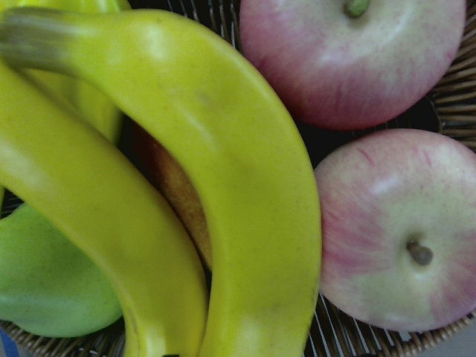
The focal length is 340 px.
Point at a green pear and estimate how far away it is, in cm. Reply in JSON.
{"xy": [55, 294], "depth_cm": 14.6}
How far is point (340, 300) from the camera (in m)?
0.13
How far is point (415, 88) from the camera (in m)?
0.12
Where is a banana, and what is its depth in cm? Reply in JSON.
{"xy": [167, 71], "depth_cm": 9.4}
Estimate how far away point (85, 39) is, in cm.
9.6
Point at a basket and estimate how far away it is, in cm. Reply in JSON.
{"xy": [447, 111], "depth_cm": 17.5}
